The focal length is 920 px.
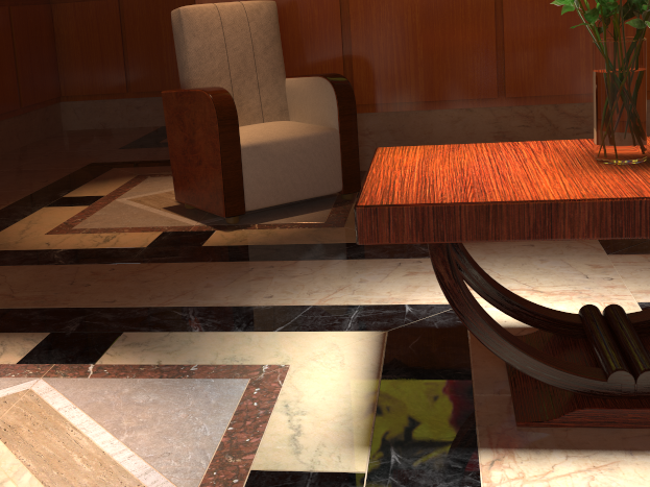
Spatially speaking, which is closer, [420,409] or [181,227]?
[420,409]

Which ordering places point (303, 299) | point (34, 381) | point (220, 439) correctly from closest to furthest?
point (220, 439) < point (34, 381) < point (303, 299)

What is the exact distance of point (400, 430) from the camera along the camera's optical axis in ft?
7.02

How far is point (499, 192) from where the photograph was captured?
78.1 inches

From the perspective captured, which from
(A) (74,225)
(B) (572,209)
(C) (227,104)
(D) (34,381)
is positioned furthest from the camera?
(A) (74,225)

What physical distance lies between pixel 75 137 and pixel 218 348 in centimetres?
487

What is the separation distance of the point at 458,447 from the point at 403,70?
123 inches

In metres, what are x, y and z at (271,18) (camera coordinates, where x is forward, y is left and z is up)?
(4.47, 0.26, 1.11)

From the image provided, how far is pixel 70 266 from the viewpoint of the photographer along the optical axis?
3.57 meters

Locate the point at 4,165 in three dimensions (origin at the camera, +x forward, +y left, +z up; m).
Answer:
(6.00, 2.12, 0.51)

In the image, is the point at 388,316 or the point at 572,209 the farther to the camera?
the point at 388,316

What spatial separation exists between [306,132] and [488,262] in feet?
4.00

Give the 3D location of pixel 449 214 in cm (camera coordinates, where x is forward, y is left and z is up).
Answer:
(192, -25, 6)

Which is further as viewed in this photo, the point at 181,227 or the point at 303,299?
the point at 181,227

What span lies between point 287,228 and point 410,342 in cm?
141

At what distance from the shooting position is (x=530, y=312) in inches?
97.6

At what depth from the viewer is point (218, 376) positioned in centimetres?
247

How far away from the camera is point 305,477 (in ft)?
6.43

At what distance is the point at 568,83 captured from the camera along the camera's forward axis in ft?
15.7

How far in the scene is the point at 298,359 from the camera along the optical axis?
2562 millimetres

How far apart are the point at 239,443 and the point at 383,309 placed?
0.92m

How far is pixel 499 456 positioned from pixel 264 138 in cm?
234

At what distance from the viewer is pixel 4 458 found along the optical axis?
6.88 feet
